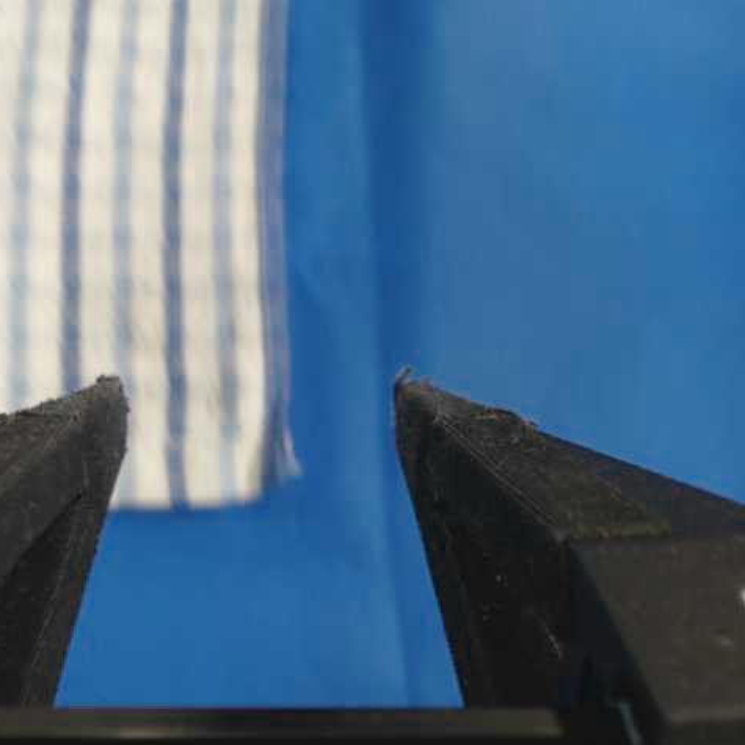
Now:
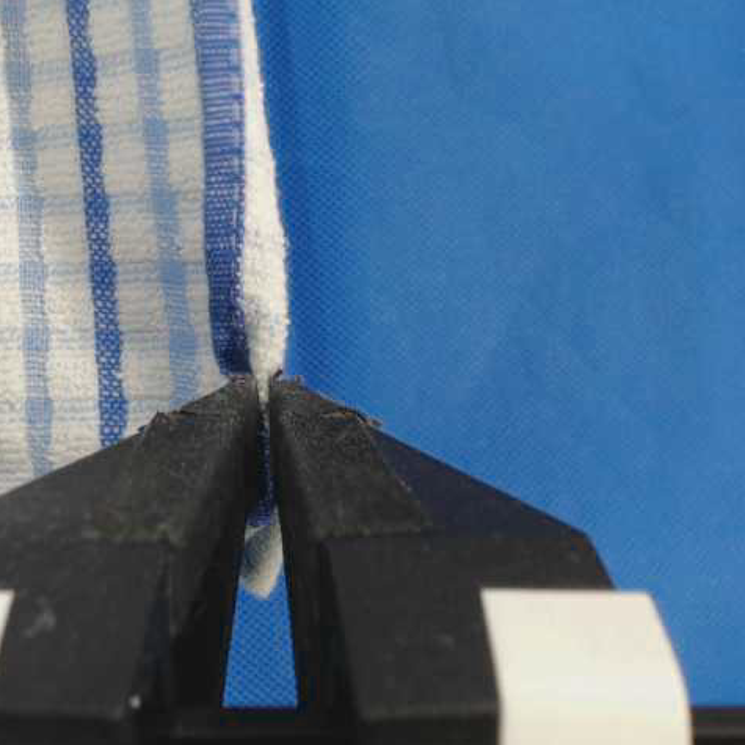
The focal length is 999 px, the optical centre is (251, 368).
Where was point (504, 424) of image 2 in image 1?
hidden
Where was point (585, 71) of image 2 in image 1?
[614, 237]
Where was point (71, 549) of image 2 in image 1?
on the gripper
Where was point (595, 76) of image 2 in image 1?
[621, 240]
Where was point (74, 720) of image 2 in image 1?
on the gripper
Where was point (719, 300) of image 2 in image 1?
[713, 412]
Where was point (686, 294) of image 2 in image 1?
[687, 405]
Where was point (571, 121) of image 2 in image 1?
[603, 272]
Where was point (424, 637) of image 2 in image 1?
on the gripper
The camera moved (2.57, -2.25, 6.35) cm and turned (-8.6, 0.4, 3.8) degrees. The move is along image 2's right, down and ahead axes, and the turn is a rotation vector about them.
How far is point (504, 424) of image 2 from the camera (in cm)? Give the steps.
Same point in image 1: hidden, so can't triangulate
Depth ≈ 19.7 cm
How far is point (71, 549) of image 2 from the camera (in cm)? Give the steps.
Same point in image 1: it moves with the camera, so can't triangulate
Depth ≈ 8.1 cm
